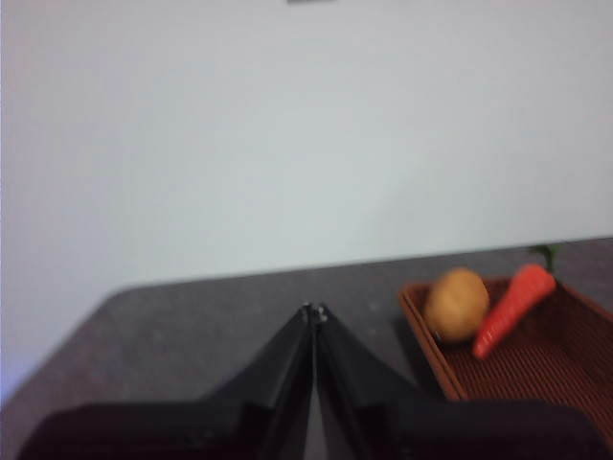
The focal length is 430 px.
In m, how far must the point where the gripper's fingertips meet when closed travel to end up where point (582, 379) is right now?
0.409

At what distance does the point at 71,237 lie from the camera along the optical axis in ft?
2.493

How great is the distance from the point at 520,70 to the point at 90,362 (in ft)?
2.624

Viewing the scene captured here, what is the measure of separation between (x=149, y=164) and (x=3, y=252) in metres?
0.303

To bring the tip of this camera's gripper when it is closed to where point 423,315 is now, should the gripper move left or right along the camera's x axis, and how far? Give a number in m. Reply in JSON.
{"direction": "right", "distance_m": 0.124}

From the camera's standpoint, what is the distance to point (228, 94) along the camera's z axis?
714 millimetres

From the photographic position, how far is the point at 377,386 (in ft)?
0.274

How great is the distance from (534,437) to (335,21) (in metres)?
0.737

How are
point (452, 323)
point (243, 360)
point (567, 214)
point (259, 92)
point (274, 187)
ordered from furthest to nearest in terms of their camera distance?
point (567, 214) > point (274, 187) > point (259, 92) > point (243, 360) > point (452, 323)

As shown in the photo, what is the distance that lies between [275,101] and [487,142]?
0.383m

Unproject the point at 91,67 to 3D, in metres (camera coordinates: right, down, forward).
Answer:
(-0.348, -0.256, 0.685)

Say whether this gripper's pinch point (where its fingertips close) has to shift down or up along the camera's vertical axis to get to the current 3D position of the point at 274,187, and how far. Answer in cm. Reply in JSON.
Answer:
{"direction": "up", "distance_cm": 10.3}

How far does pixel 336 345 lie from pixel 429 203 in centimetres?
74.0

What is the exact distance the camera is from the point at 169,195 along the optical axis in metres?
0.754

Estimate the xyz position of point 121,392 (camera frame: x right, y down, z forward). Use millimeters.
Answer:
(-213, 179, 484)

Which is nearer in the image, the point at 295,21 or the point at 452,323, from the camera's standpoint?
the point at 452,323

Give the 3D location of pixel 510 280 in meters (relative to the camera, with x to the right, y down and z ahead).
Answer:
(0.244, 0.061, 0.540)

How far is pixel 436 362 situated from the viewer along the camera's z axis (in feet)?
1.240

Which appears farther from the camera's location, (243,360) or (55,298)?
(55,298)

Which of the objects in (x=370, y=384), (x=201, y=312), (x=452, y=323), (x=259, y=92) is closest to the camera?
(x=370, y=384)

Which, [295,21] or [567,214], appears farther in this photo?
[567,214]

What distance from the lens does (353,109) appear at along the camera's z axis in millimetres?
740

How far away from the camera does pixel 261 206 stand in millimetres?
775

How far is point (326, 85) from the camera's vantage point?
724 millimetres

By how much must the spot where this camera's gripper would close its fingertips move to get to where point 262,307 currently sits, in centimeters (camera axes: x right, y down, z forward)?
(-7.9, 9.2, 54.0)

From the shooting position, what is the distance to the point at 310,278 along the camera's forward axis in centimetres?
77.5

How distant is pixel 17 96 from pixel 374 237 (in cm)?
63.5
